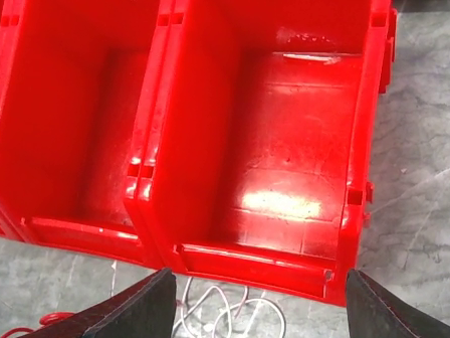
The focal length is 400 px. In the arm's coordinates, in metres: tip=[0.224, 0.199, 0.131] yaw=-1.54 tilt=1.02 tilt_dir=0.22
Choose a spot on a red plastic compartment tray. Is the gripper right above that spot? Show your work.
Red plastic compartment tray: at (52, 140)
Spot straight below the gripper: (307, 277)
Error right in the image ≈ -0.190 m
Error up in the image ≈ 0.101 m
Image right, in the arm's axes = (cos(yaw), sin(yaw)) = (cos(-1.54), sin(-1.54)) = (0.031, -1.000)
Image up, in the arm's axes = (-sin(yaw), cos(yaw)) = (1.000, 0.031)
Move = error right * image right + error up * image up = -0.190 * (0.031, -1.000) + 0.101 * (1.000, 0.031) = (0.095, 0.193) m
Target = tip + move = (0.224, 0.199) + (0.095, 0.193) = (0.319, 0.392) m
Length of the move = sqrt(0.095^2 + 0.193^2) = 0.215 m
Lined up (within 0.02 m)? 0.215 >= 0.02, so no
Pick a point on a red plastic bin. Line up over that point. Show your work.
Red plastic bin: at (249, 190)
Spot straight below the gripper: (307, 277)
Error right in the image ≈ -0.050 m
Error up in the image ≈ 0.062 m
Image right, in the arm's axes = (cos(yaw), sin(yaw)) = (cos(-1.54), sin(-1.54)) = (0.031, -1.000)
Image up, in the arm's axes = (-sin(yaw), cos(yaw)) = (1.000, 0.031)
Move = error right * image right + error up * image up = -0.050 * (0.031, -1.000) + 0.062 * (1.000, 0.031) = (0.060, 0.052) m
Target = tip + move = (0.224, 0.199) + (0.060, 0.052) = (0.284, 0.251) m
Length of the move = sqrt(0.060^2 + 0.052^2) = 0.079 m
Lined up to begin with (within 0.02 m)? 0.079 >= 0.02, so no
